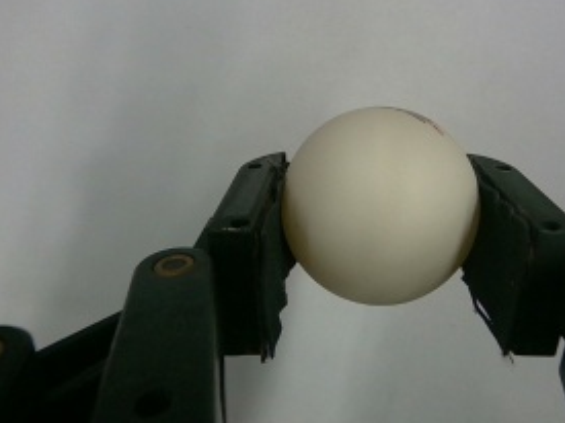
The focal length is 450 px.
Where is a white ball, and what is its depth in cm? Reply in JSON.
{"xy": [379, 202], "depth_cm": 6.9}
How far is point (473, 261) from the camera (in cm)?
7.9
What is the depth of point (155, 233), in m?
0.197
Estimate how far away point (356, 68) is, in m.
0.213
